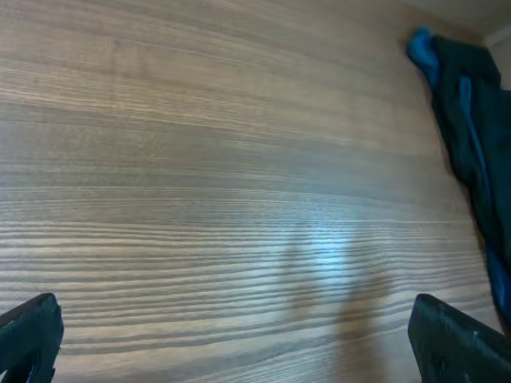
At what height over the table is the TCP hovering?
268 mm.
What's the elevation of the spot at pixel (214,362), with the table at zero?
0 mm.
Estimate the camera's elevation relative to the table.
358 mm.
